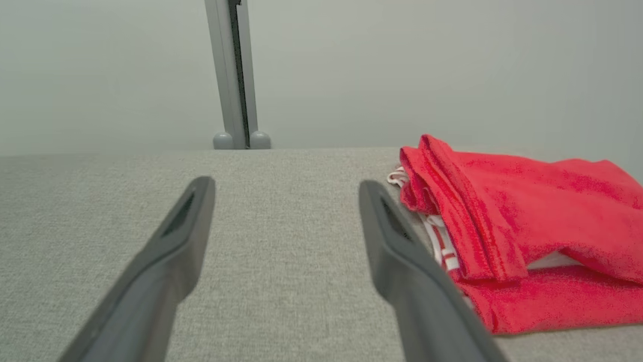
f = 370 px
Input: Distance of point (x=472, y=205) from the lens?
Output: Its depth is about 10.0 inches.
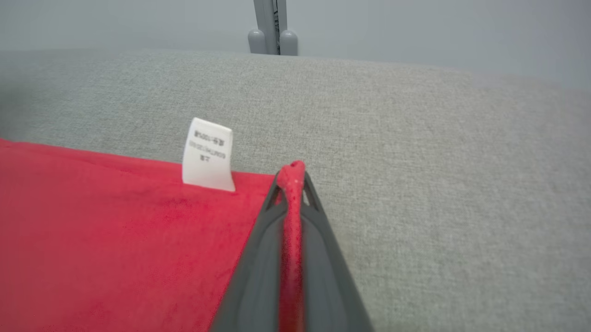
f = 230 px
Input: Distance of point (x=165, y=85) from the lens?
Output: Its depth is about 8.2 inches.
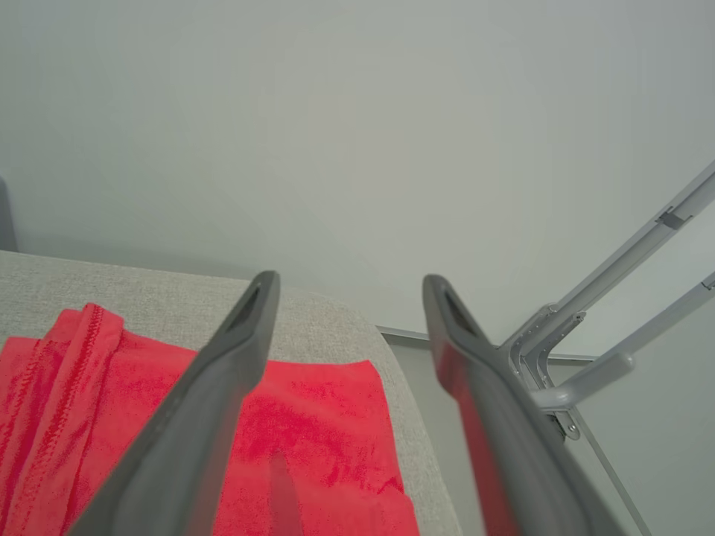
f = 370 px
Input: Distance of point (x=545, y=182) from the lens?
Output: Its depth is about 23.4 inches.
